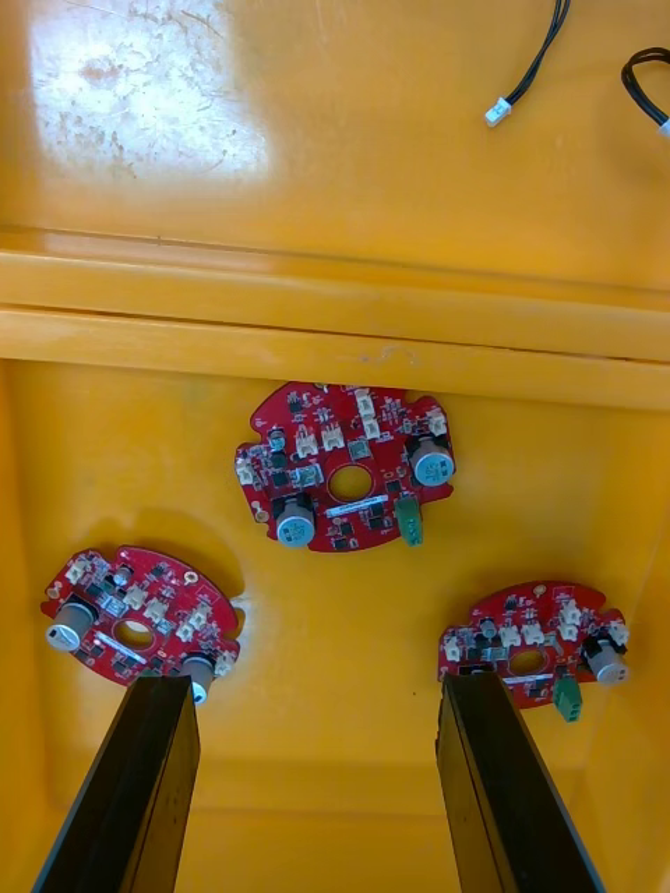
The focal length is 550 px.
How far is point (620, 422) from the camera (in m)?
0.242
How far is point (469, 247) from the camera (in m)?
0.217
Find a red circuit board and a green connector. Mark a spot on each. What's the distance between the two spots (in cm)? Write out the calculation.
Red circuit board: at (180, 590), depth ≈ 24.8 cm
Green connector: at (568, 699), depth ≈ 27.6 cm
Gap in the image plane ≈ 20.0 cm
Depth gap = 27.6 − 24.8 = 2.8 cm
Distance = √(gap in the image plane² + depth gap²) = √(20.0² + 2.8²) = 20.2 cm
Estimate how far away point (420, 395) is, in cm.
22.8
